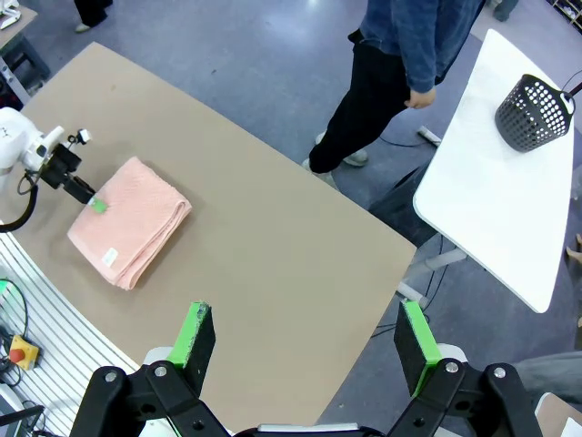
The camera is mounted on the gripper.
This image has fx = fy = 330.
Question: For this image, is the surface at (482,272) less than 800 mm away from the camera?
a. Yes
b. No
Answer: b

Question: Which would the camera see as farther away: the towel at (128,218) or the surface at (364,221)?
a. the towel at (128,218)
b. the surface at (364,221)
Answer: b

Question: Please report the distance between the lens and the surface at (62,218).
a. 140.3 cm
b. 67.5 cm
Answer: b

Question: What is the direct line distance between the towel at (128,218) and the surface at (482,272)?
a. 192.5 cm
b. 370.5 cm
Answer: a

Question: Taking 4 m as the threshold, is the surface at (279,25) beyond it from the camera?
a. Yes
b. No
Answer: b

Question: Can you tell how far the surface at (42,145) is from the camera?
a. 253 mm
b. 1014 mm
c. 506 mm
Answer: c

